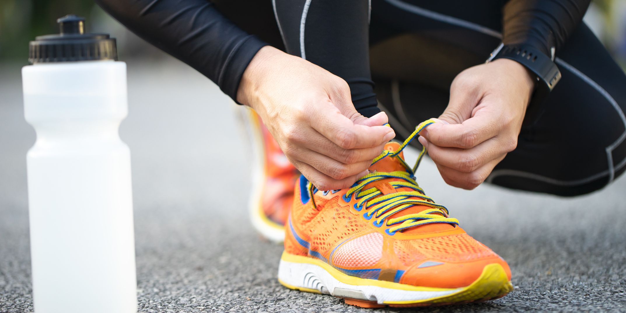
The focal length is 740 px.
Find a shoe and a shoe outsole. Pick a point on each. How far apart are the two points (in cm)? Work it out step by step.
Shoe: at (385, 243), depth ≈ 69.1 cm
Shoe outsole: at (387, 290), depth ≈ 67.3 cm
Gap in the image plane ≈ 4.0 cm
Depth gap = 69.1 − 67.3 = 1.8 cm
Distance = √(gap in the image plane² + depth gap²) = √(4.0² + 1.8²) = 4.4 cm
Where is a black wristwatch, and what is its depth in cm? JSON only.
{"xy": [534, 67], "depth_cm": 79.1}
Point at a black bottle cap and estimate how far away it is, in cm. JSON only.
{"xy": [72, 44], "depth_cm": 60.2}
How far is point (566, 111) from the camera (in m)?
0.949
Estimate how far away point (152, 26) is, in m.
0.785
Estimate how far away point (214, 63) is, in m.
0.753
